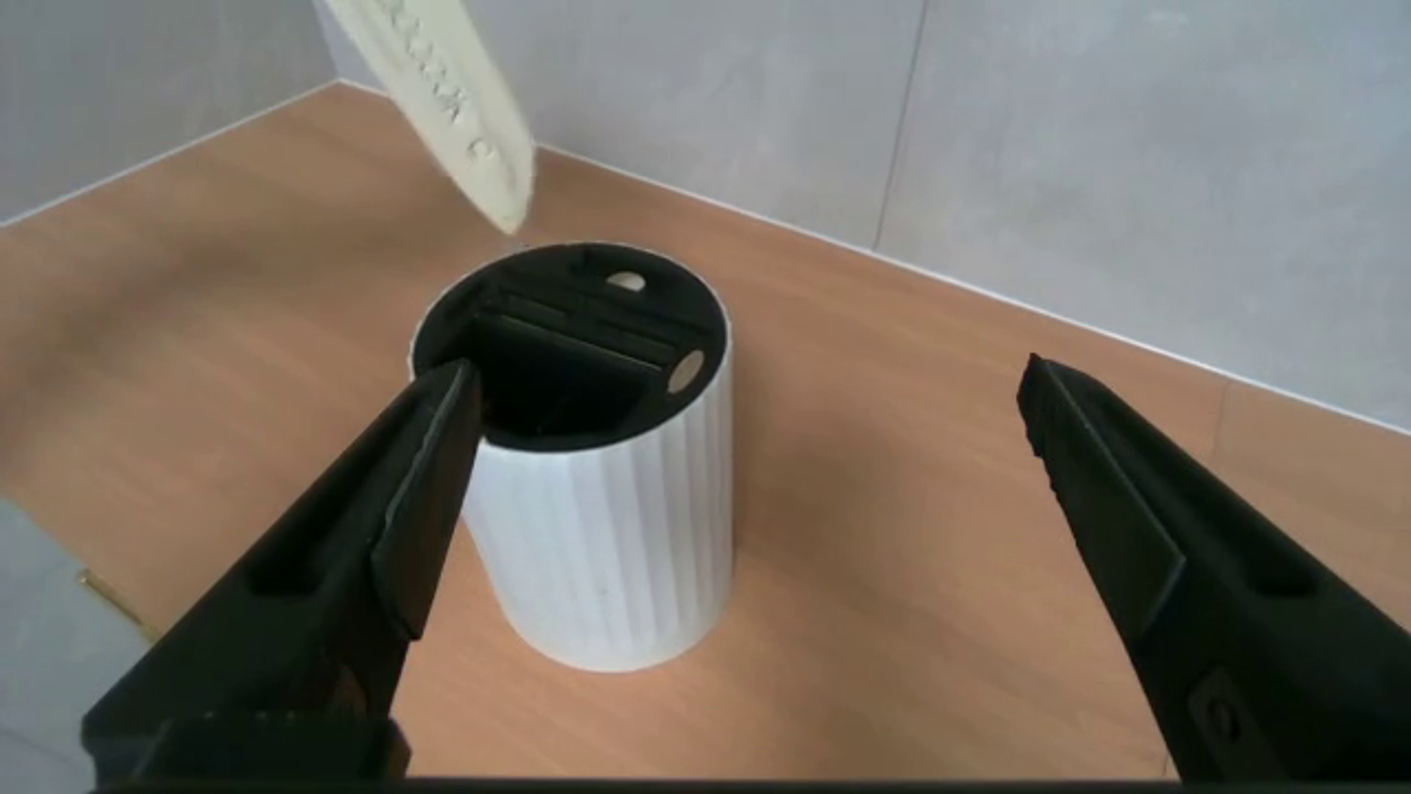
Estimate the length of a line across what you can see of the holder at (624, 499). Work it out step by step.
True size ≈ 23.7 cm
Edges: (537, 248), (678, 654)
Size in pixels = √((678 − 537)² + (654 − 248)²) = 430 px
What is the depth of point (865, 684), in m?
0.416
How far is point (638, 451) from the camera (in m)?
0.290
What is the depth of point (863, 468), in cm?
52.2
